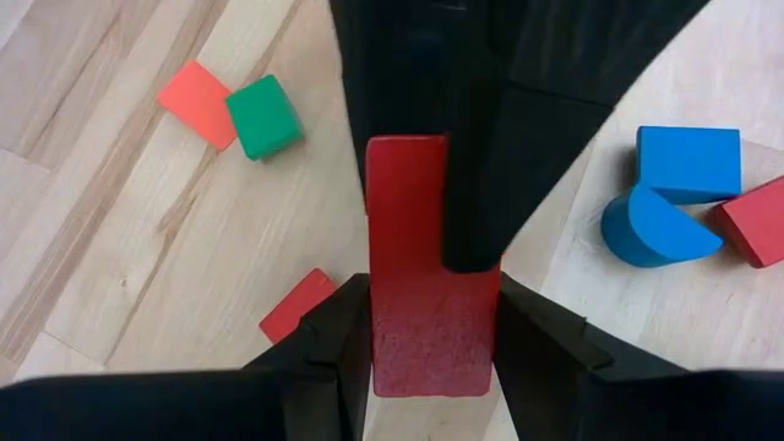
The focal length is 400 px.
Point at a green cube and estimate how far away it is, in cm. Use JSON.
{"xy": [262, 112], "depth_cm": 20.4}
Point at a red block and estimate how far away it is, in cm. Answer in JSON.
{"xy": [431, 304], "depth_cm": 9.2}
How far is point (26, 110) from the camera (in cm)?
25.3
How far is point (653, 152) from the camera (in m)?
0.173
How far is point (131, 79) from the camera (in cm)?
24.7
